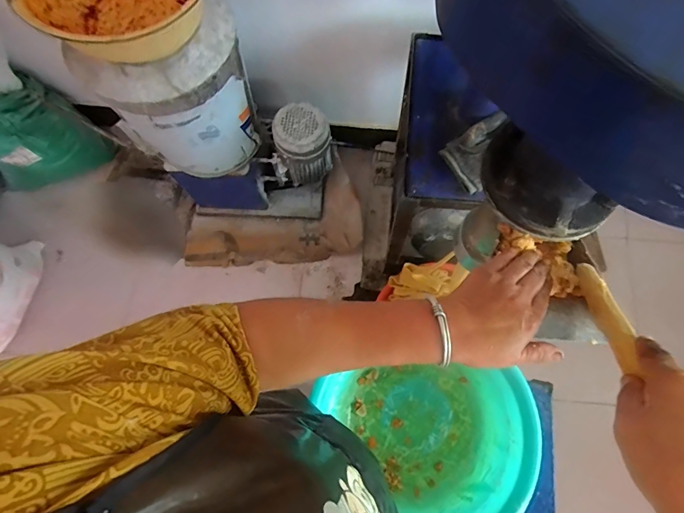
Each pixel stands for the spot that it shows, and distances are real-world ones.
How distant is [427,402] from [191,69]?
88.3 centimetres

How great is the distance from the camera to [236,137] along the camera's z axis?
1095 millimetres

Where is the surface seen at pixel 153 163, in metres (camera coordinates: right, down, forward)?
(-0.732, -0.367, 1.609)

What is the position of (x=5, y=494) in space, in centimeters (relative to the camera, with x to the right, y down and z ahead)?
(-13.8, 9.8, 17.4)

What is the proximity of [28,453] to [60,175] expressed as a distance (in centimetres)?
163.8

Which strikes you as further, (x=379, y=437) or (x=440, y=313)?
(x=379, y=437)

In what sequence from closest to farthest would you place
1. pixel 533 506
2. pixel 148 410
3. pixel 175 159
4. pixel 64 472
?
pixel 64 472, pixel 148 410, pixel 533 506, pixel 175 159

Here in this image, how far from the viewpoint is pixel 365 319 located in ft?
1.17

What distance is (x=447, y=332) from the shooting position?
1.151ft

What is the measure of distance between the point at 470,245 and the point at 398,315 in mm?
275

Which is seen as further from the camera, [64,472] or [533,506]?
[533,506]

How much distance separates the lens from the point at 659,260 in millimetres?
1326

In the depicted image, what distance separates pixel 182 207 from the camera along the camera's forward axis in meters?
1.49

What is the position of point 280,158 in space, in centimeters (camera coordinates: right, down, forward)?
(-18.5, -30.1, 122.8)

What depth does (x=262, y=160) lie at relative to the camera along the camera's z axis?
1.25 m

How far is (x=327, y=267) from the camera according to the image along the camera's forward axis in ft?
4.73

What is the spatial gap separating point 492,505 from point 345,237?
2.946 ft

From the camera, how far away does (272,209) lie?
147.8 cm

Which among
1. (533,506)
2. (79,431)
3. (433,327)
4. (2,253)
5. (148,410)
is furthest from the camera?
(2,253)

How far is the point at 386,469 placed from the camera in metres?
0.83

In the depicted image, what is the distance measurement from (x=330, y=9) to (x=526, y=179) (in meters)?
0.86

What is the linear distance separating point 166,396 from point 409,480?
2.436ft

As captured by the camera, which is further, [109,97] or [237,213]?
[237,213]
